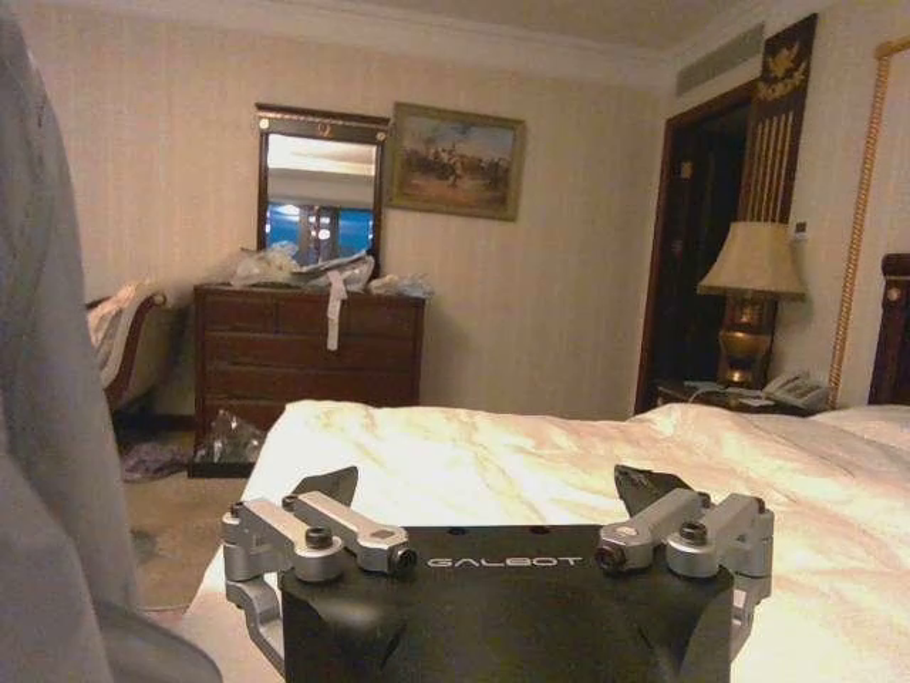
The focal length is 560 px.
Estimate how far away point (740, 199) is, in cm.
294.4
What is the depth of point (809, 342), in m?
2.454
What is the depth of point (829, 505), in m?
1.055
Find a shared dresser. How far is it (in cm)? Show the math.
Position in the image: (307, 347)
Opposite edges: (195, 366), (420, 366)
Size in the image = 420 - 195 = 225 px
Actual size ≈ 116.7 cm
Distance = focal length * actual size / size in the image = 560 * 116.7 / 225 = 290.5 cm
